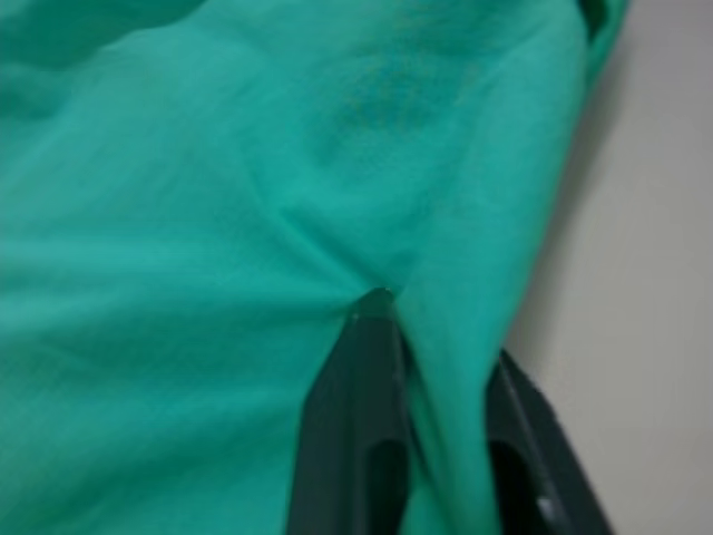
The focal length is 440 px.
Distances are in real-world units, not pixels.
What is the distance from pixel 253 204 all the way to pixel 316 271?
0.02 meters

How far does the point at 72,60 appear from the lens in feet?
0.41

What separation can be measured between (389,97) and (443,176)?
22 mm

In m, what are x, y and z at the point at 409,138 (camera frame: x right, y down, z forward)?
(0.012, -0.027, 0.095)

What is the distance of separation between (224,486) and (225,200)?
6.0cm

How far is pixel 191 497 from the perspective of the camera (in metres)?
0.08

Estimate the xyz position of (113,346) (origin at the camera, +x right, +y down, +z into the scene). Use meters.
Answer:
(-0.047, 0.016, 0.086)

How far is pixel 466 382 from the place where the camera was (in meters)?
0.06

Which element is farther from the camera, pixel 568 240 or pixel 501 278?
pixel 568 240

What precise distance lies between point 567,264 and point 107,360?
0.10 m

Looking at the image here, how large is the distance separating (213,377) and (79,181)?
0.205 ft

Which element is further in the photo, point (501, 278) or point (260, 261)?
point (260, 261)

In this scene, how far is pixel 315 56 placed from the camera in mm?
104

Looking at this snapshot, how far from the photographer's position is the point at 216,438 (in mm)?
83

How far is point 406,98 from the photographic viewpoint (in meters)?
0.10

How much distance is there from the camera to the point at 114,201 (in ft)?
0.34

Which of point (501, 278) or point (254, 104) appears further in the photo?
point (254, 104)

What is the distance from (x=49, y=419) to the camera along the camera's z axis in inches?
3.26

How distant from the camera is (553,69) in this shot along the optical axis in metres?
0.08

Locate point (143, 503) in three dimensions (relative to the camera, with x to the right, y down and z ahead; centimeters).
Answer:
(-4.0, 4.5, 8.2)
